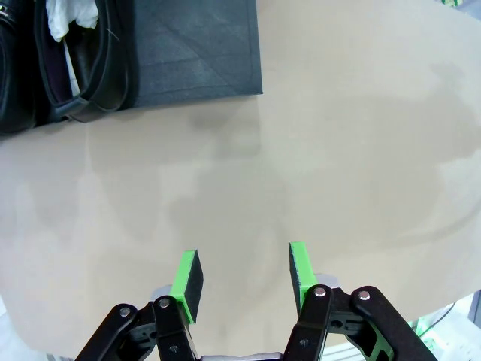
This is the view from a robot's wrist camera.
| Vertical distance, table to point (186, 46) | 2.8 inches. |
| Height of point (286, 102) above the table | 0.0 inches. |
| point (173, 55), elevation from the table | 2.7 inches. |
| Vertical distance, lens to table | 13.3 inches. |
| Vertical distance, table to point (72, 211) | 0.0 inches. |
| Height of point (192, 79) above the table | 2.5 inches. |
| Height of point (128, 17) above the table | 3.2 inches. |
